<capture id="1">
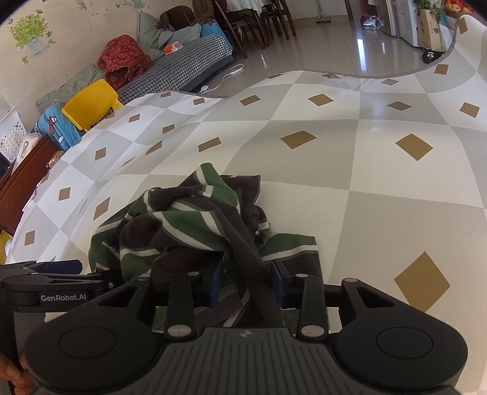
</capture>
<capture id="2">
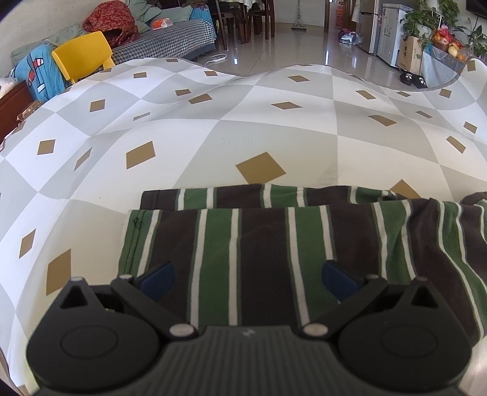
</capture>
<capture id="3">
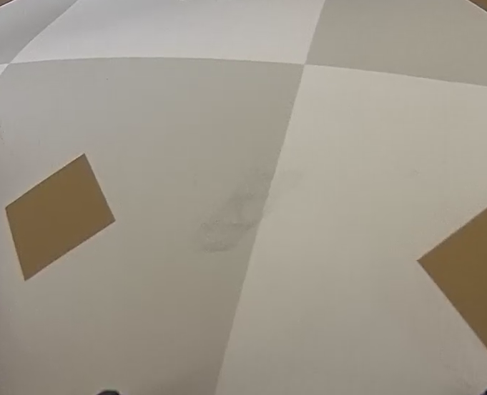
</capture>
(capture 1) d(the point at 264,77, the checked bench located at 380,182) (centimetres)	148.7
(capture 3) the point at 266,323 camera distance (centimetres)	17.1
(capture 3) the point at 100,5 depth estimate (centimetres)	32.6
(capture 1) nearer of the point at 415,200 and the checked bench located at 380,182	point at 415,200
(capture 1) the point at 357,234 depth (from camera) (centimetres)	19.9
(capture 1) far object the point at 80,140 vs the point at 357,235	point at 80,140
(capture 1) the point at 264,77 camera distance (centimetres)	139.6
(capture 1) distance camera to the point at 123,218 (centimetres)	17.7
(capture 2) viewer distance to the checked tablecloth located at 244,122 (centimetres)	31.4
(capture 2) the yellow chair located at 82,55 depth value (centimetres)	52.3
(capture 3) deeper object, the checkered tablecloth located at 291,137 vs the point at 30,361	checkered tablecloth located at 291,137
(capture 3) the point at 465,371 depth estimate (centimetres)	15.0
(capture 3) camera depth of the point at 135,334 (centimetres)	17.6
